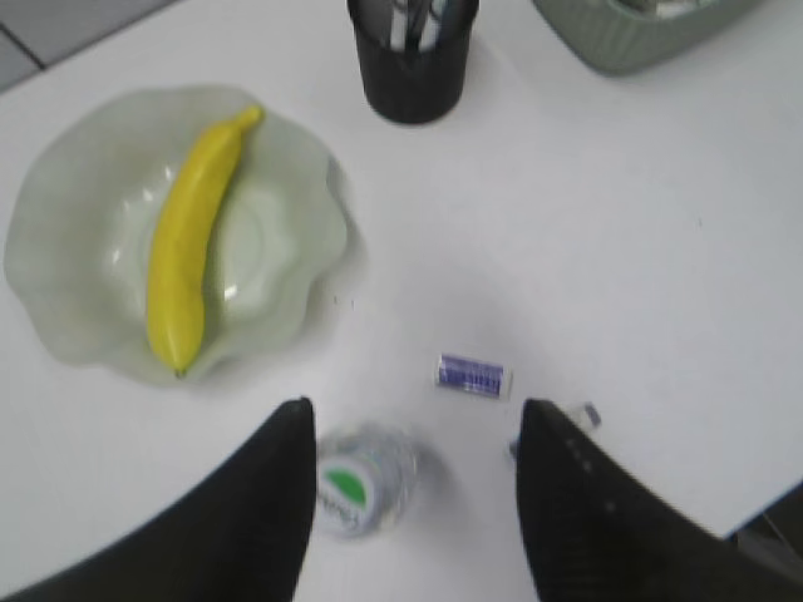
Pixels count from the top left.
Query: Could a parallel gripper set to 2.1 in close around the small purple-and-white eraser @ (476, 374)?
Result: Yes
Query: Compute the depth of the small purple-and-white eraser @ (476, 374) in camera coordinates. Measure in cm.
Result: 42.5 cm
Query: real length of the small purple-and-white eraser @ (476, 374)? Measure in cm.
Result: 5.3 cm
